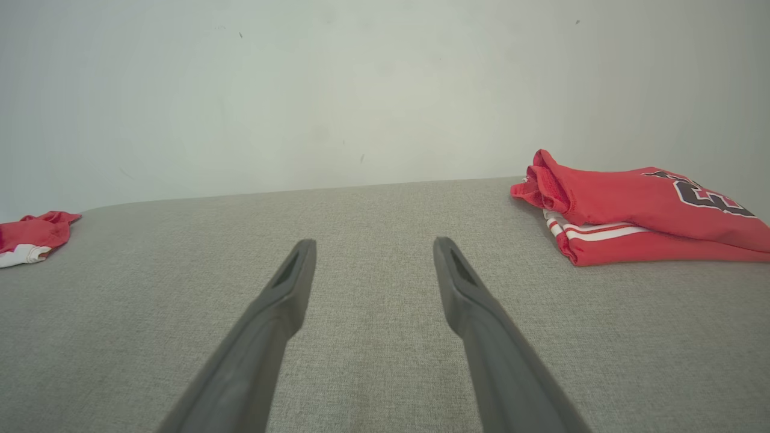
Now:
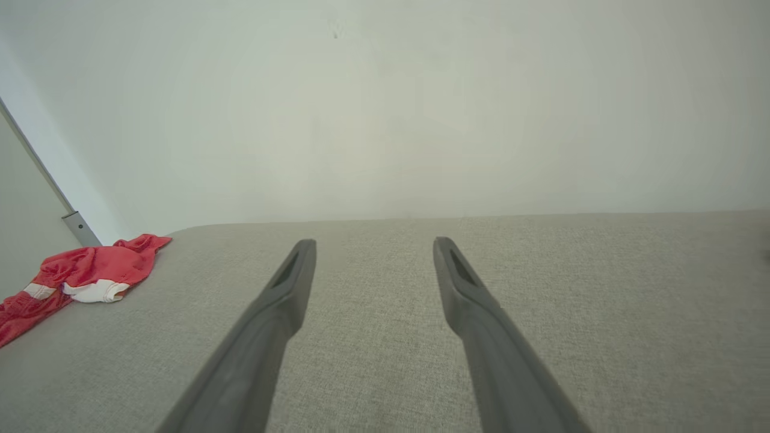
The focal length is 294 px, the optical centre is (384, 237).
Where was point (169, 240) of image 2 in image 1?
[79, 217]
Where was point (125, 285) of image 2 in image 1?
[47, 248]
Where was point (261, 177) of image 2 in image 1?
[171, 159]
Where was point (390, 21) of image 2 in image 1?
[287, 32]
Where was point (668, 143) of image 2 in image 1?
[487, 138]
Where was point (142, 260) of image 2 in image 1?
[56, 231]
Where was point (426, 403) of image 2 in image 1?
hidden
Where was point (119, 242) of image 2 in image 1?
[26, 217]
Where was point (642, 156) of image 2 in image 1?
[473, 146]
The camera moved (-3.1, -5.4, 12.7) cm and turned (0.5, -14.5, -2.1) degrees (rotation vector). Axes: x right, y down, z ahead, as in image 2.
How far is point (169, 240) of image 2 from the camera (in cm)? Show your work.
Match in image 1: (79, 217)
Lens distortion: too large to triangulate
Estimated depth ≈ 49.9 cm
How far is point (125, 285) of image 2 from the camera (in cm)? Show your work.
Match in image 1: (47, 248)
Lens distortion: too large to triangulate
Estimated depth ≈ 34.7 cm
